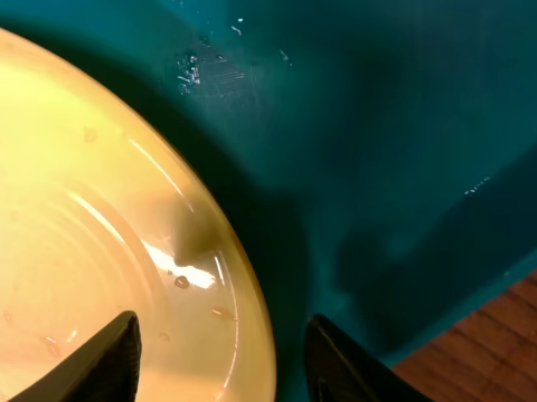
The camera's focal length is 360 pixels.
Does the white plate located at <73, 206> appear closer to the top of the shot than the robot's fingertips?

Yes.

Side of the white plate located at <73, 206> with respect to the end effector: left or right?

Left, judging by the image.

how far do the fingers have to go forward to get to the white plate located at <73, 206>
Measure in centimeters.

2.2 centimeters.

